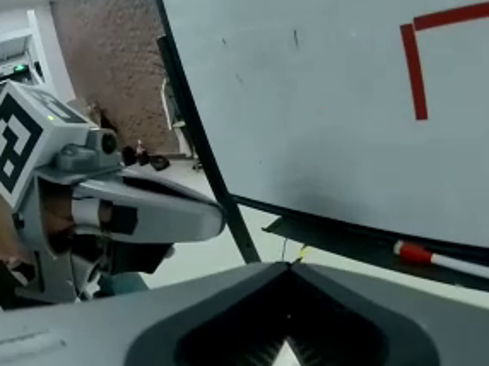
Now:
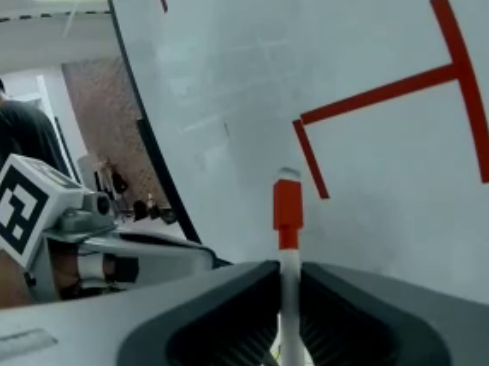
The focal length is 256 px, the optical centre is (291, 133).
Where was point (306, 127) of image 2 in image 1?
[418, 33]
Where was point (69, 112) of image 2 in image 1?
[57, 53]
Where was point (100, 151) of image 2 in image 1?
[88, 95]
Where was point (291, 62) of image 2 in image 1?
out of view
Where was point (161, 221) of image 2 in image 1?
[153, 168]
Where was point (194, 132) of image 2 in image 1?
[243, 46]
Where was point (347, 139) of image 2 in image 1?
[461, 50]
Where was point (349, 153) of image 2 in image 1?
[458, 65]
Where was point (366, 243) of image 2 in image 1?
[456, 169]
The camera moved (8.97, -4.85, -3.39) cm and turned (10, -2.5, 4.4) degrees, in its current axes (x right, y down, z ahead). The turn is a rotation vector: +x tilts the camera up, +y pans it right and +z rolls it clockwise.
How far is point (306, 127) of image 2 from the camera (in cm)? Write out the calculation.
Match in image 1: (418, 33)
Lens distortion: too large to triangulate
Depth ≈ 22.9 cm
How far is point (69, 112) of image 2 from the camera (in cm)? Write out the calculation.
Match in image 1: (57, 53)
Lens distortion: too large to triangulate
Depth ≈ 431.5 cm
